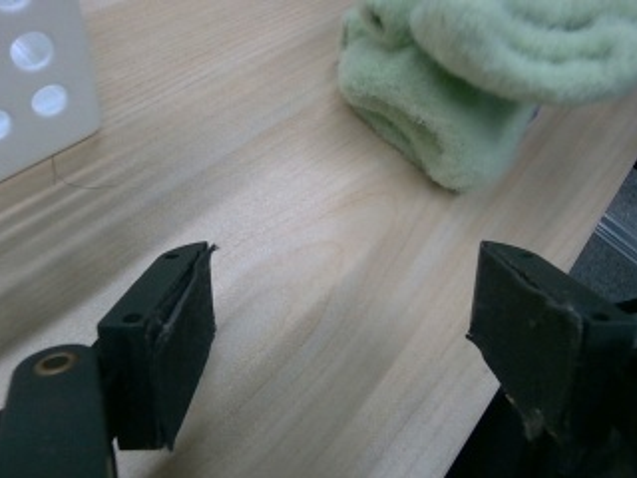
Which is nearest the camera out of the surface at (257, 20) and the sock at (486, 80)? the sock at (486, 80)
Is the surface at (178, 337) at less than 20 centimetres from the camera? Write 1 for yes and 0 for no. 1
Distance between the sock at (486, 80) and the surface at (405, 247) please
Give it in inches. around 2.2 inches
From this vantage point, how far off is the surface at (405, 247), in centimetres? around 14.2 centimetres
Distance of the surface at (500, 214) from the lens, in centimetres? around 16.0 centimetres
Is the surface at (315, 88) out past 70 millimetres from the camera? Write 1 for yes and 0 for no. 1
